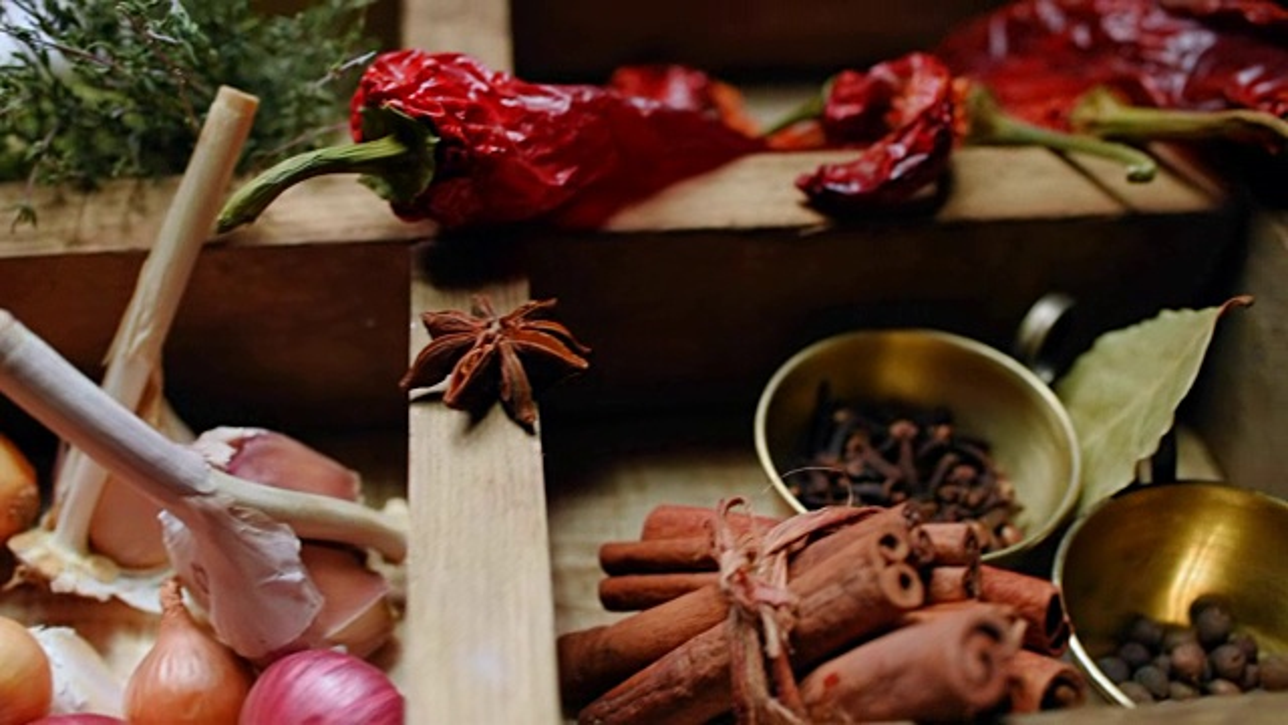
### Tell me the distance from the viewpoint to the cinnamon stick at (669, 623).
roughly 35.5 cm

### How far off is the whole star anise from whoever took this picture?
roughly 36.7 cm

### Which is closest to the camera between pixel (1023, 13) and the dried red chili pepper at (502, 148)?
the dried red chili pepper at (502, 148)

